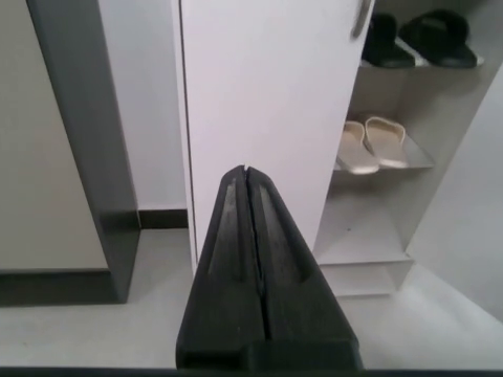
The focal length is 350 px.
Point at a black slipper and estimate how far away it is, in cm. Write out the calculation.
Position in the image: (434, 32)
Opposite edges: (414, 50), (468, 35)
Span in pixels = sqrt((468 - 414)^2 + (50 - 35)^2) = 56 px
Physical span: about 8.7 cm
Depth = focal length * physical span / span in pixels = 350 * 8.7 / 56 = 54.4 cm
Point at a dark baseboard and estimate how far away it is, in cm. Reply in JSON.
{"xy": [157, 219], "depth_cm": 98.8}
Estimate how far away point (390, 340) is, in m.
0.759
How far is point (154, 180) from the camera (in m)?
0.915
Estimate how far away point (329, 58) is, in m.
0.469
